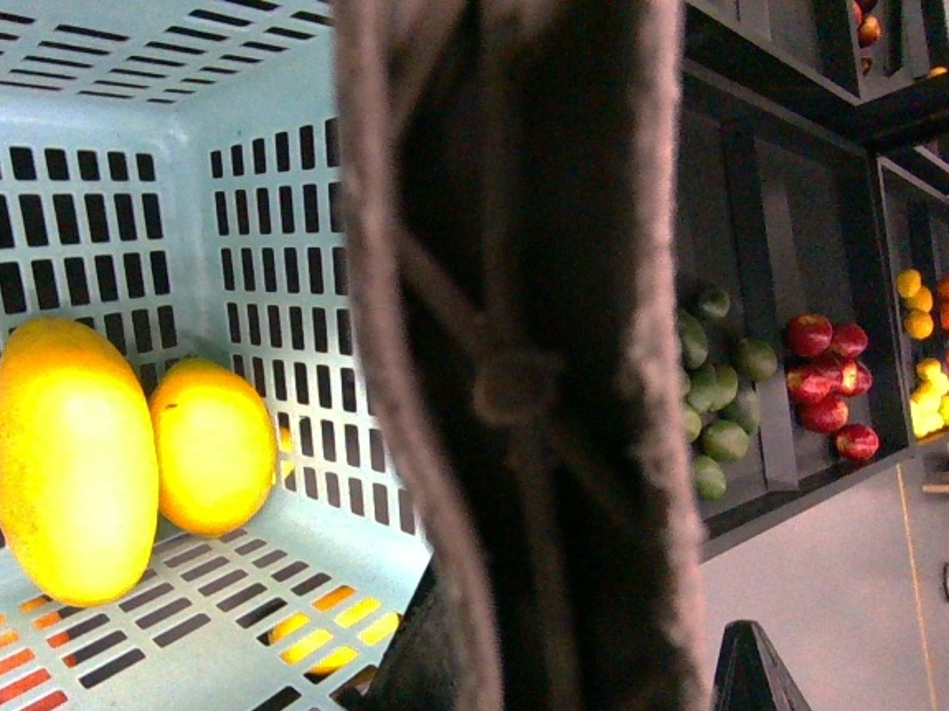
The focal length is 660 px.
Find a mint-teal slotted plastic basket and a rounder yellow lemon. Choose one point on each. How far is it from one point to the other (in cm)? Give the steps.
Mint-teal slotted plastic basket: at (248, 662), depth ~ 25.7 cm
Rounder yellow lemon: at (215, 447), depth ~ 30.2 cm
Offset in the image plane ~ 8.5 cm
Depth offset = 30.2 - 25.7 = 4.5 cm
Distance = sqrt(offset in the image plane**2 + depth offset**2) = sqrt(8.5**2 + 4.5**2) = 9.6 cm
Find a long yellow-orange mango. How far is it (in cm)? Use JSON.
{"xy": [71, 461], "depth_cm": 25.2}
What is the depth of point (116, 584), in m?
0.274
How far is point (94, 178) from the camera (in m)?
0.302
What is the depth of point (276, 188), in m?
0.295
